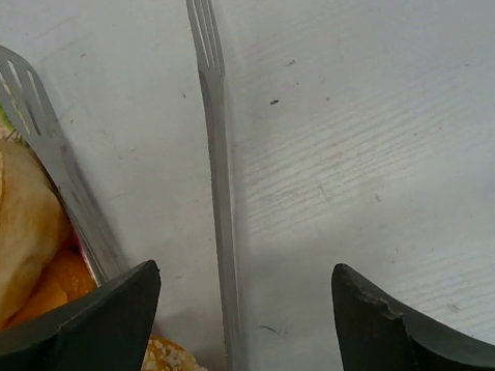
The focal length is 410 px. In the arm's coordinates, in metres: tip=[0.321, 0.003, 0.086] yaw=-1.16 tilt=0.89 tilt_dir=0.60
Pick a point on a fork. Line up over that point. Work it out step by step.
Fork: pixel (217, 181)
Where the gripper would land: (280, 257)
Offset right in the picture: about -0.035 m
Offset up in the picture: about 0.042 m
Picture right, in the arm's axes = (cos(yaw), sin(yaw)) = (cos(-1.16), sin(-1.16)) = (0.399, -0.917)
Picture up, in the arm's axes = (-sin(yaw), cos(yaw)) = (0.917, 0.399)
Move = offset right * picture right + offset up * picture up = -0.035 * (0.399, -0.917) + 0.042 * (0.917, 0.399) = (0.025, 0.049) m
Goal = tip + move = (0.321, 0.003) + (0.025, 0.049) = (0.346, 0.052) m
Length of the move = sqrt(0.025^2 + 0.049^2) = 0.055 m
Lined up before moving (within 0.02 m)? 0.055 >= 0.02, so no
